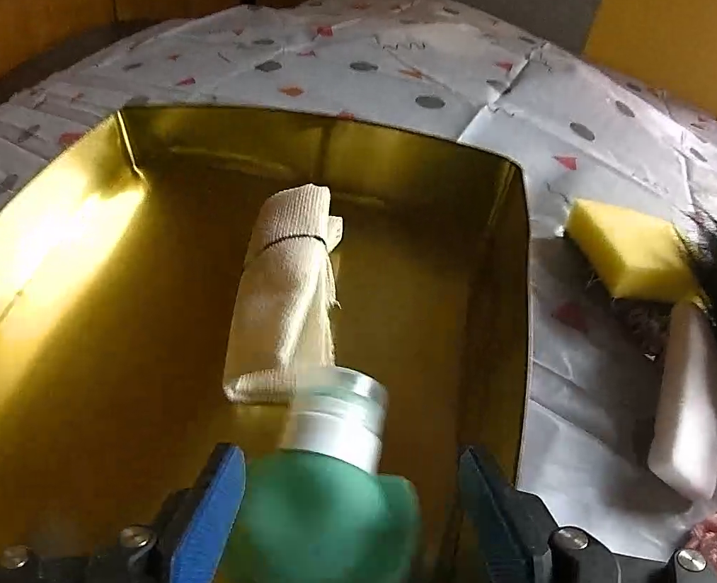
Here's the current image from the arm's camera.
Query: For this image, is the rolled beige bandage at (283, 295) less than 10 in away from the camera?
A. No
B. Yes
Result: B. Yes
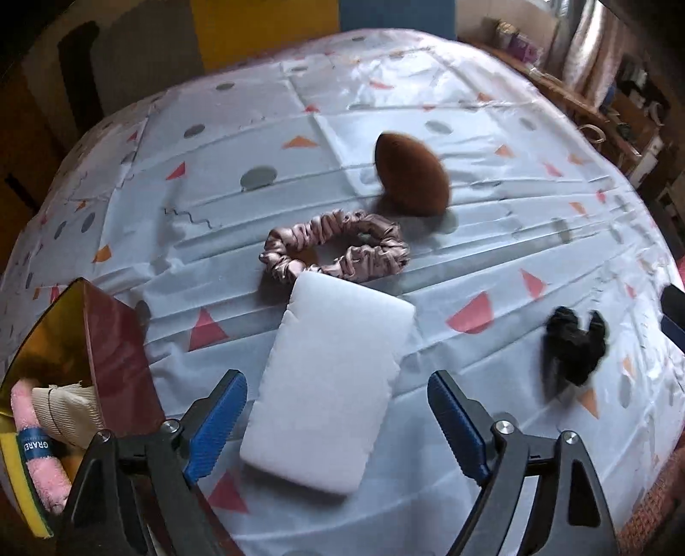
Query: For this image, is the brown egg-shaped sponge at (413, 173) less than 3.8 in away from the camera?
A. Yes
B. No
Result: B. No
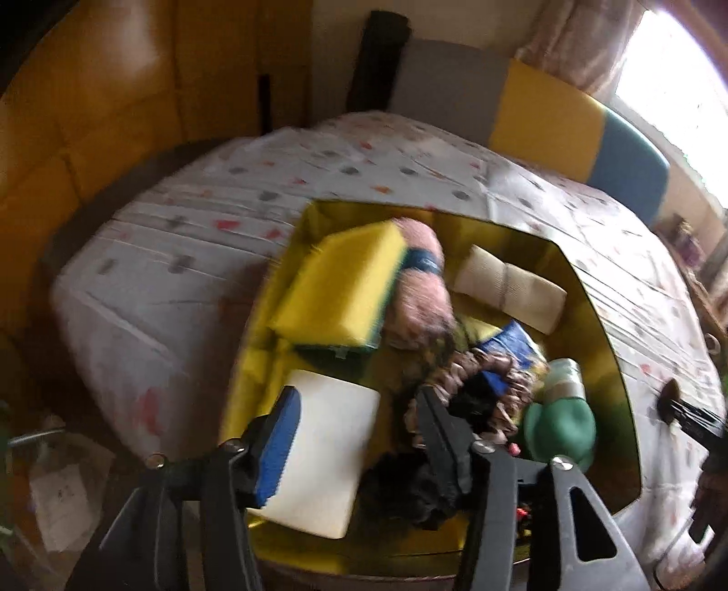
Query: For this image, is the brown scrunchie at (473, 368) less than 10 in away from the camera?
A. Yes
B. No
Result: A. Yes
